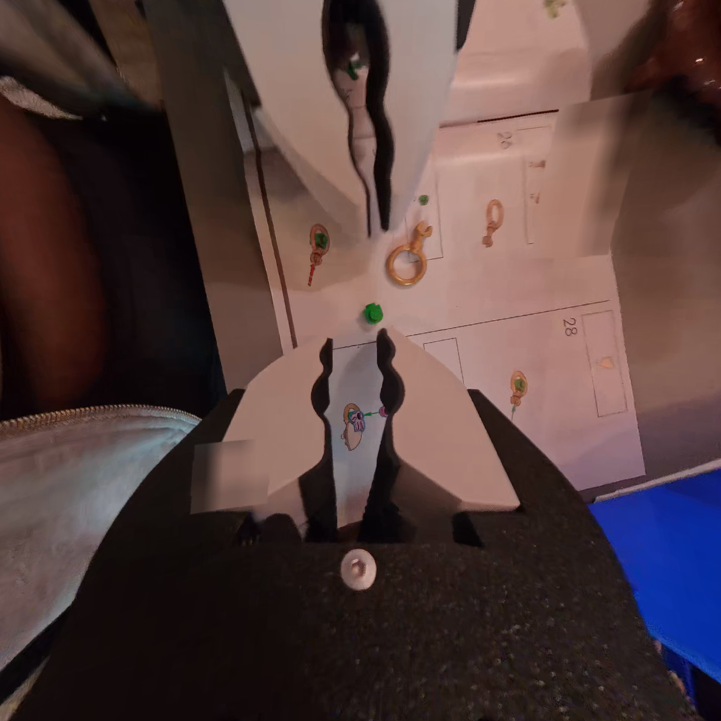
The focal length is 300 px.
Operator: Can you see whether point (211, 23) or point (670, 275) is farther from the camera? Return JSON.
Robot: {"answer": "point (670, 275)"}
Operator: How far from point (377, 243) is point (714, 691) in metres? Return JSON.
Robot: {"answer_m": 0.299}
Operator: how far between the instruction booklet at (487, 304) and point (400, 455)
I need it in metres. Return JSON.
Robot: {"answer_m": 0.112}
Operator: Tell me the distance from the viewpoint to point (400, 455). I need it in metres. Return JSON.
Robot: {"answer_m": 0.073}
Operator: Report the point-to-point distance between point (351, 125) and point (662, 159). I need it in metres. Return JSON.
Robot: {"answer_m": 0.180}
